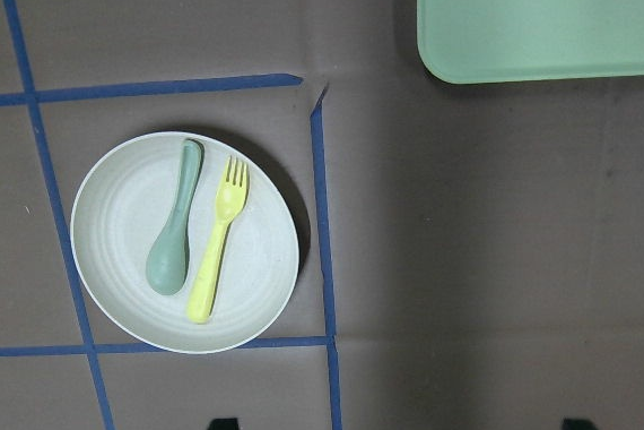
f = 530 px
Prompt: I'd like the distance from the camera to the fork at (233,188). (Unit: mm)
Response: Around 457 mm.

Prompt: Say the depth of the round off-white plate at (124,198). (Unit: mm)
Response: Around 471 mm.

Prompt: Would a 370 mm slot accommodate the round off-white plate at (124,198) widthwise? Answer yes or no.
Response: Yes.

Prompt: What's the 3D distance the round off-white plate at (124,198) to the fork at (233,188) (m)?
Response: Around 0.101 m.

